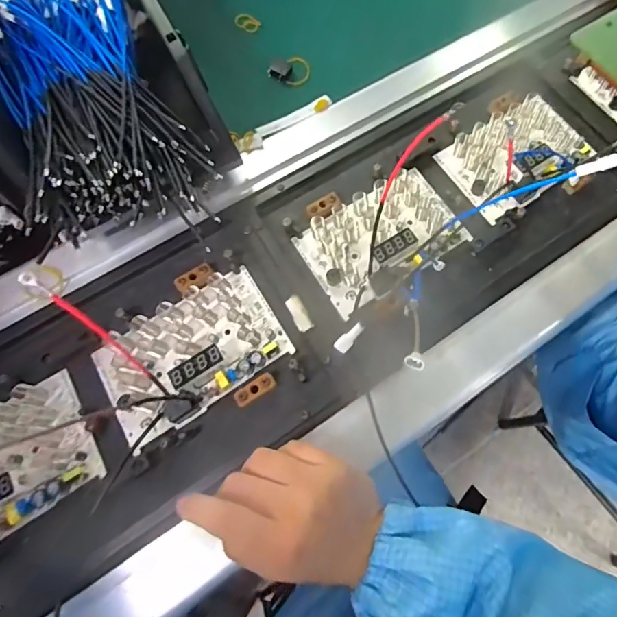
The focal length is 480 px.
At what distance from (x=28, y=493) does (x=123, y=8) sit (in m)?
0.389

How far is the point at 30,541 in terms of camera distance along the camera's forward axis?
1.300 ft

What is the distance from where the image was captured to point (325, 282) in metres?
0.418

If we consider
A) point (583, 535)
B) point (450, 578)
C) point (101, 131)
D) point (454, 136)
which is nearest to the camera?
point (450, 578)

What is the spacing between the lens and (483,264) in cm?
39.5

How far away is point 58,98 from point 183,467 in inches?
11.55

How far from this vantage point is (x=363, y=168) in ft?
1.452

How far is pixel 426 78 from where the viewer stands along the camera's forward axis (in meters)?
0.457

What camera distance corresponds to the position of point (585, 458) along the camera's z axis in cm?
61.9

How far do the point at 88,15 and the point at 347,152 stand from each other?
249 mm

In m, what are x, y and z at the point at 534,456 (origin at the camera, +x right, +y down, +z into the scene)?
(0.502, 0.317, 1.043)

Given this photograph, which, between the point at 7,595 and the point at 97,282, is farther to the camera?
the point at 97,282

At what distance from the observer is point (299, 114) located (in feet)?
1.526

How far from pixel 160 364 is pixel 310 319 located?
0.124 meters

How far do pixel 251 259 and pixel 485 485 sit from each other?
849mm

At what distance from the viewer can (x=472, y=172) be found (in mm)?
426

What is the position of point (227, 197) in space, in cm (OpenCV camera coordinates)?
(-7.1, -10.5, 44.8)

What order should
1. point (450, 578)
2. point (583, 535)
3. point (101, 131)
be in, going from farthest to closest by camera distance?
1. point (583, 535)
2. point (101, 131)
3. point (450, 578)

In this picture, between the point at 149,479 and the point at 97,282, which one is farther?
the point at 97,282

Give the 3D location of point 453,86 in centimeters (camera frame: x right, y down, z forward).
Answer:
(15.1, -23.1, 45.3)

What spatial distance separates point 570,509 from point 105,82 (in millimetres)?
1138

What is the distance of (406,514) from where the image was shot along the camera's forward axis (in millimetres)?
346

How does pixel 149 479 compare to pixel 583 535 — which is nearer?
pixel 149 479
